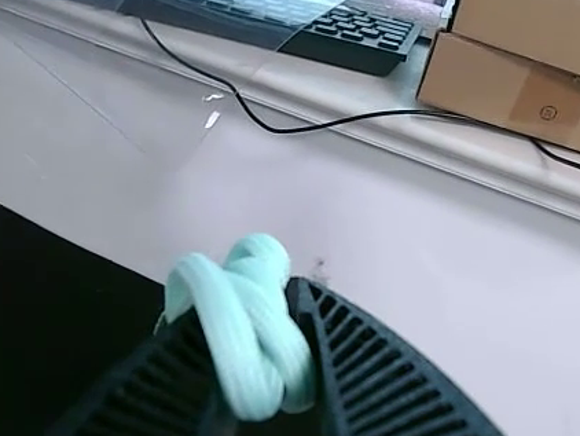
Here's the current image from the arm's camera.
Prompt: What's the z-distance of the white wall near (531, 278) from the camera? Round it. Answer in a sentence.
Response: It's about 45 cm away.

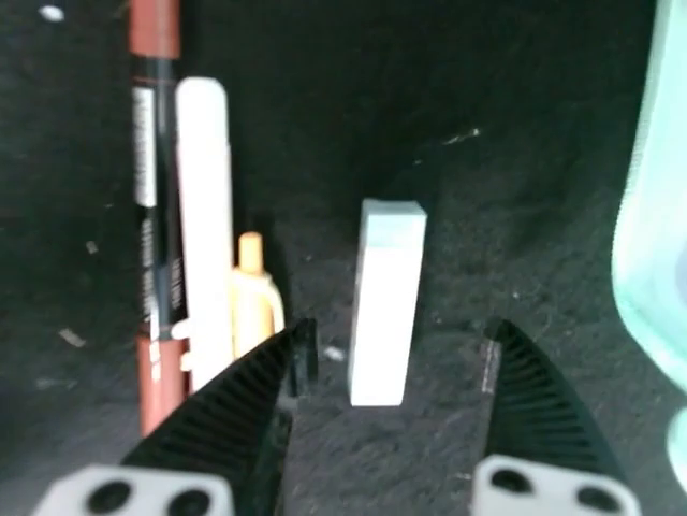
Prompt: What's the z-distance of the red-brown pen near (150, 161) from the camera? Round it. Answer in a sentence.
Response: It's about 13 cm away.

